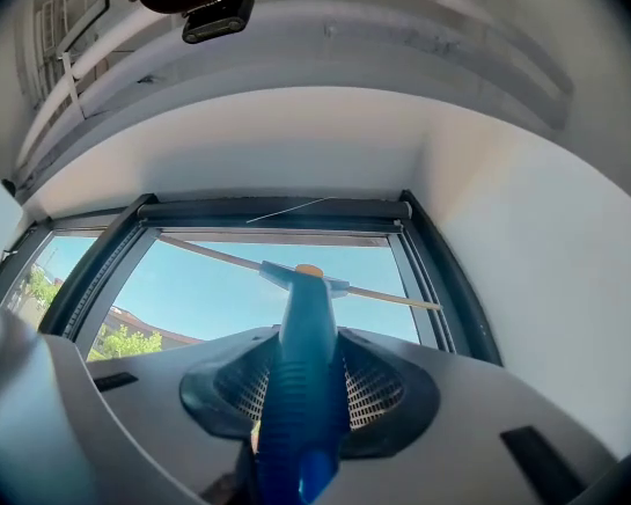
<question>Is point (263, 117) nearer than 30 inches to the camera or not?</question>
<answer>yes</answer>
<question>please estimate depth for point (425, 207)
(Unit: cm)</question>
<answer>About 38.8 centimetres.</answer>
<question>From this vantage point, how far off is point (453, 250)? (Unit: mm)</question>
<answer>Close to 293 millimetres.</answer>
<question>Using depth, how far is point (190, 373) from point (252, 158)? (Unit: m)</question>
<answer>The distance is about 0.489 metres.</answer>
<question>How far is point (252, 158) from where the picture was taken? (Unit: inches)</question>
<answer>Somewhere near 16.3 inches.</answer>
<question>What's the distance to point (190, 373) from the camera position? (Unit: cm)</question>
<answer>Point (190, 373) sits about 4.8 centimetres away.</answer>
